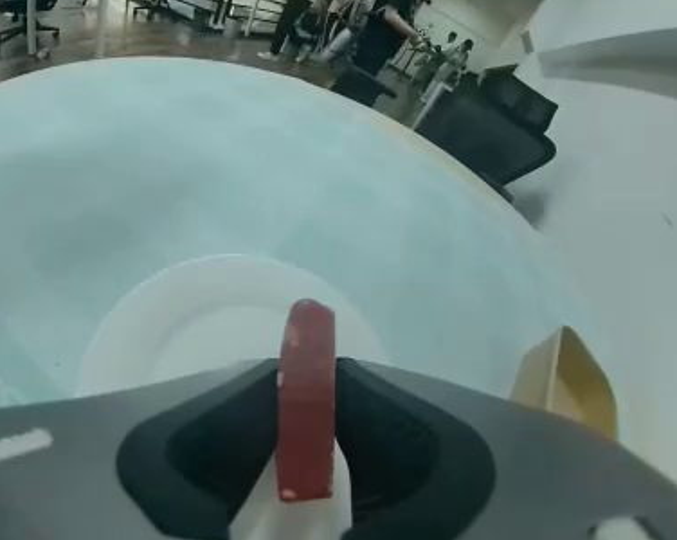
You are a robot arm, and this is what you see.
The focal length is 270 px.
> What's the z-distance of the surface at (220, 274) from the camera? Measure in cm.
I'd say 15.6 centimetres.
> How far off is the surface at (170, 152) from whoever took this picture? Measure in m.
Roughly 0.194 metres.
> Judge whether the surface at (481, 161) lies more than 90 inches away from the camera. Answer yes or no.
No.
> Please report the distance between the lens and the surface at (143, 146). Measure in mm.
About 182 millimetres.
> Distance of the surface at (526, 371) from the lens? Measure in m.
Estimated at 0.215 metres.
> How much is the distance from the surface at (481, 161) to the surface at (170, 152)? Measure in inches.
Somewhere around 44.1 inches.
